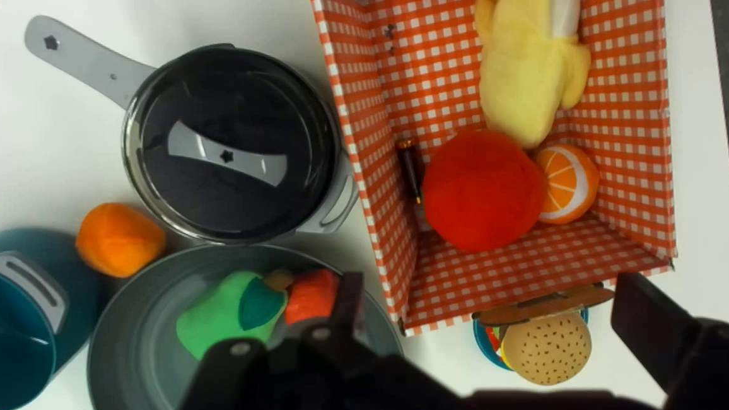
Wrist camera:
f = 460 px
<question>Would the round orange-red ball plush at (484, 188) make it through a 20 cm-wide passage? Write 1 for yes and 0 for no.</question>
<answer>1</answer>
<question>Which is closer to where the photo was taken from, the dark round plate or the round orange-red ball plush at (484, 188)?</question>
<answer>round orange-red ball plush</answer>
<question>Can you measure the lidded black pot at (229, 151) to the light-green pear at (219, 315)? Use centimetres. A rough figure will do.</question>
<answer>13</answer>
<question>Measure the straight-line distance from the dark round plate at (143, 352) to the orange-slice plush at (569, 182). Use centimetres. A rough figure will do.</question>
<answer>36</answer>
